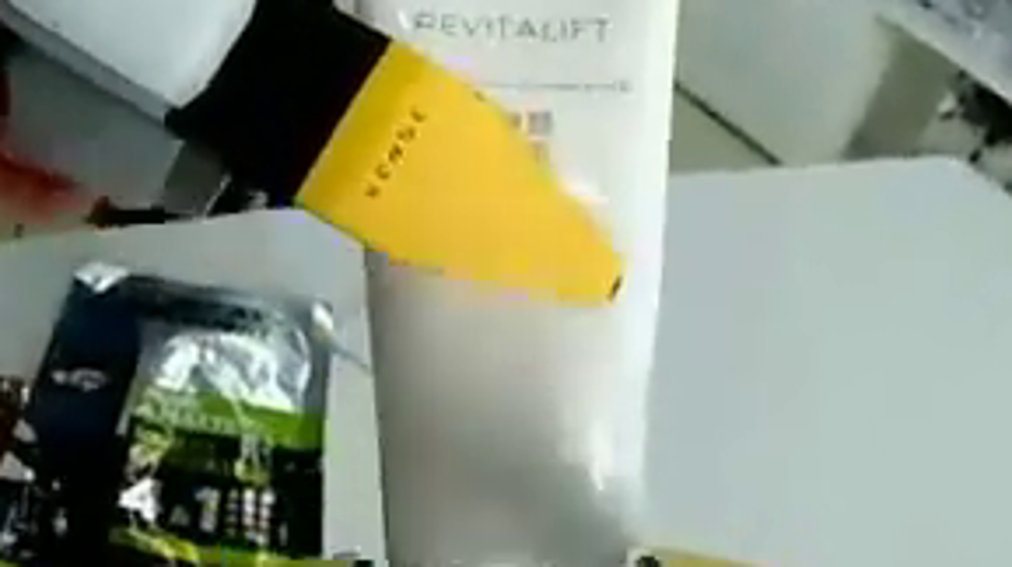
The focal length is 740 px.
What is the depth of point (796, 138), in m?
2.567
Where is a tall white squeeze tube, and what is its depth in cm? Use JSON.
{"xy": [513, 400], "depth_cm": 10.4}
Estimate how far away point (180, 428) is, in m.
0.246
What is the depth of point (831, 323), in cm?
44.7
